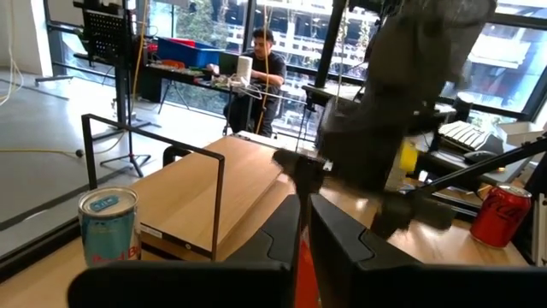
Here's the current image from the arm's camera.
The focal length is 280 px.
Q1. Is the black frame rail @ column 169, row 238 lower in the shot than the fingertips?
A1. Yes

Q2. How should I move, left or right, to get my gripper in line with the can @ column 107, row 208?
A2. Left

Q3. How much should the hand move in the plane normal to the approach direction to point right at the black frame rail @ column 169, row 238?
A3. 154 mm left, 174 mm down

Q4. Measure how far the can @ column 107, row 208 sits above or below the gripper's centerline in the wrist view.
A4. 80 mm down

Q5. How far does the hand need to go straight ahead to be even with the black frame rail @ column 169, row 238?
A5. Approx. 214 mm

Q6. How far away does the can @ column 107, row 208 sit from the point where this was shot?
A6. Approx. 262 mm

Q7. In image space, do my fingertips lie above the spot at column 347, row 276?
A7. Yes

